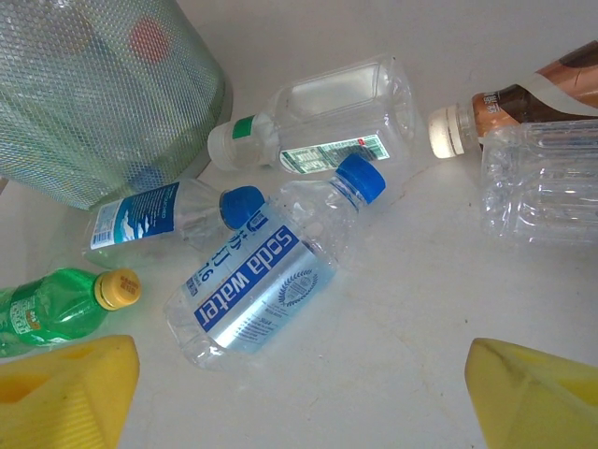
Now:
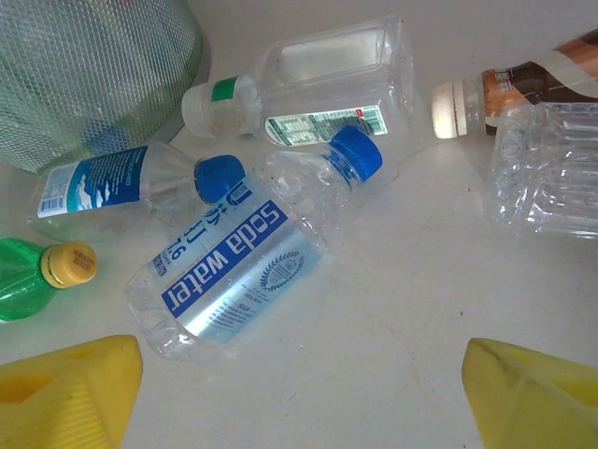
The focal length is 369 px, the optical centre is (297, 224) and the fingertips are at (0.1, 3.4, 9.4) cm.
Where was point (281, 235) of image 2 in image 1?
[294, 256]
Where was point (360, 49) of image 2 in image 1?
[359, 84]
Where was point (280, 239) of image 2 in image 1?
[294, 260]
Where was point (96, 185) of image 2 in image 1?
[137, 219]
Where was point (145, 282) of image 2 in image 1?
[180, 301]
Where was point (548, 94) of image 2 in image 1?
[533, 113]
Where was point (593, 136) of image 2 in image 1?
[566, 153]
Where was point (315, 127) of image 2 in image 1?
[323, 156]
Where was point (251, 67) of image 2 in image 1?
[266, 107]
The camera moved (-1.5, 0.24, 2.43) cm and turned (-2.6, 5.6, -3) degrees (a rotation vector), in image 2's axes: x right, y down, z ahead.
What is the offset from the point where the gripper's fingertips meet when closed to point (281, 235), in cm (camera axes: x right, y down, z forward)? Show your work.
In image 1: (294, 256)
Lens distortion: small
Without the rotation = (294, 256) rotated by (2.6, -5.6, 3) degrees = (257, 238)
Disparity in x = 257 - 281 = -24 px
Pixels from centre = 257 - 297 = -40 px
Depth = (focal length * move right - pixels from centre * move ahead) / disparity = (369 * (-1.5) - (-40) * 2.43) / (-24) = (-553.5 - (-97.2)) / (-24) = -456.3 / (-24) = 19.0 cm
Right of the camera = (x - centre x) * depth / focal length = (281 - 297) * 19.0 / 369 = -0.8 cm
Down from the camera = (y - centre y) * depth / focal length = (235 - 224) * 19.0 / 369 = 0.6 cm
From the fingertips = (right, down, depth) - fingertips = (-0.8, 0.6, 19.0) - (0.1, 3.4, 9.4) = (-0.9, -2.8, 9.6) cm
Between the fingers? no
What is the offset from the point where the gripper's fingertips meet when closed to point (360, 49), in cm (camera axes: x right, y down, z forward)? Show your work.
In image 1: (359, 84)
Lens distortion: small
Without the rotation = (359, 84) rotated by (2.6, -5.6, 3) degrees = (331, 69)
Disparity in x = 331 - 360 = -29 px
Pixels from centre = 331 - 297 = 34 px
Depth = (focal length * move right - pixels from centre * move ahead) / disparity = (369 * (-1.5) - 34 * 2.43) / (-29) = (-553.5 - 82.62) / (-29) = -636.12 / (-29) = 21.9 cm
Right of the camera ~ 3.8 cm
Down from the camera ~ -10.6 cm
From the fingertips = (right, down, depth) - fingertips = (3.8, -10.6, 21.9) - (0.1, 3.4, 9.4) = (3.7, -14.0, 12.5) cm
Between the fingers? no
